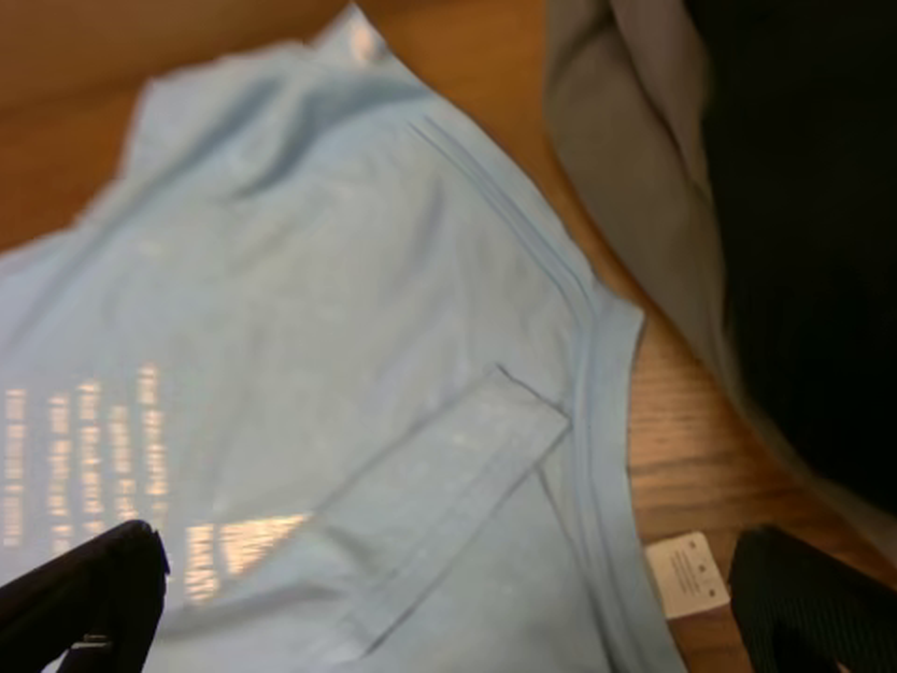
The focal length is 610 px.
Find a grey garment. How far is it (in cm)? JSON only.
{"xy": [625, 96], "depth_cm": 23.0}
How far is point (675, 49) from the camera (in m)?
0.19
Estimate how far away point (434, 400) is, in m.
0.27
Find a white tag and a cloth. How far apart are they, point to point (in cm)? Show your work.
White tag: pixel (683, 563), depth ≈ 22.8 cm
Cloth: pixel (296, 365), depth ≈ 29.9 cm
Gap across the image ≈ 17.8 cm
Depth gap = 29.9 − 22.8 = 7.1 cm
Straight-line distance = √(gap across the image² + depth gap²) = √(17.8² + 7.1²) = 19.2 cm
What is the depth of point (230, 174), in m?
0.34
